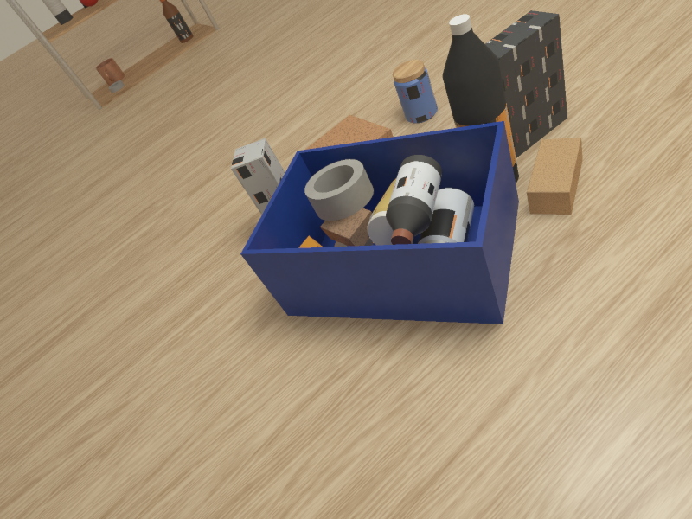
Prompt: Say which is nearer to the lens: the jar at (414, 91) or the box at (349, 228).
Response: box

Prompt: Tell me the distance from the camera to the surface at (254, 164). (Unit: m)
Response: 0.939

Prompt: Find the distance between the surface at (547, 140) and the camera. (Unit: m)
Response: 0.880

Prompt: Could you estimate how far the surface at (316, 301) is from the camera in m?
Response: 0.837

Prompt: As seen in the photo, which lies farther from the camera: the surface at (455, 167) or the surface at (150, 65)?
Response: surface at (150, 65)

